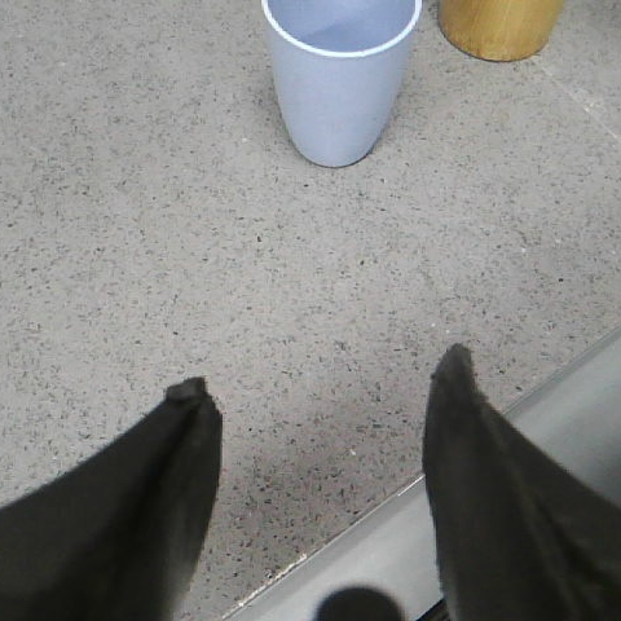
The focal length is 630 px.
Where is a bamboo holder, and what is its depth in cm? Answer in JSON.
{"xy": [502, 23], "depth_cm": 41.3}
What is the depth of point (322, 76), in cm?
30.9
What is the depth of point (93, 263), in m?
0.361
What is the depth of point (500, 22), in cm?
41.2
